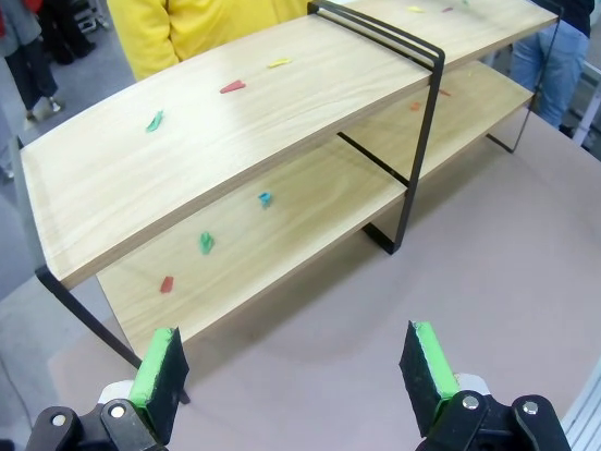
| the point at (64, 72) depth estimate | 291.2 cm |
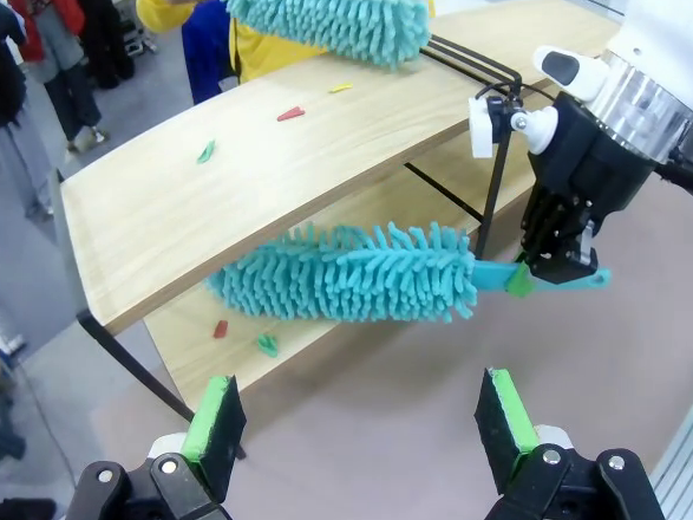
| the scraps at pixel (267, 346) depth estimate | 43.0 cm |
